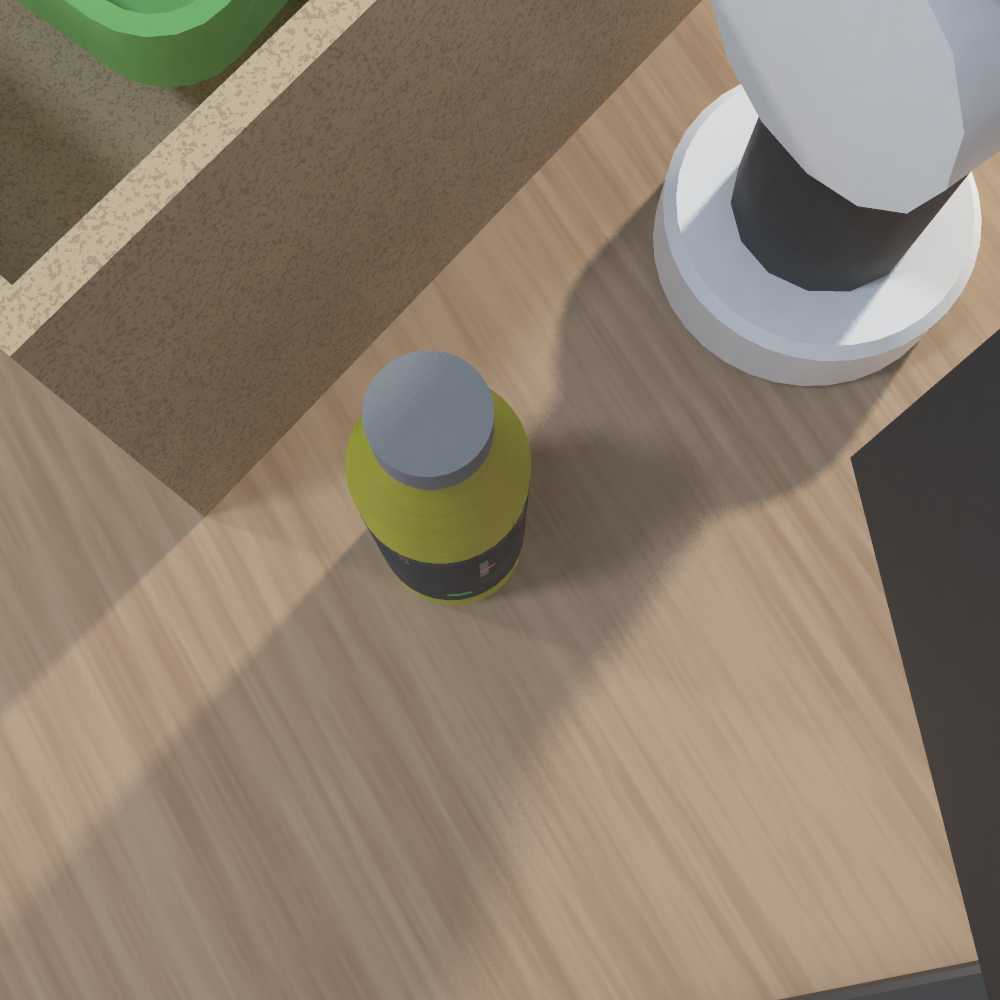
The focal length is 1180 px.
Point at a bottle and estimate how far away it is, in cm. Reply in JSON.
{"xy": [441, 477], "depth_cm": 26.7}
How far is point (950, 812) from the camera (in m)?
0.27
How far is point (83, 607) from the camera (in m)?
0.41
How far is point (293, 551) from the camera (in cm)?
41.4
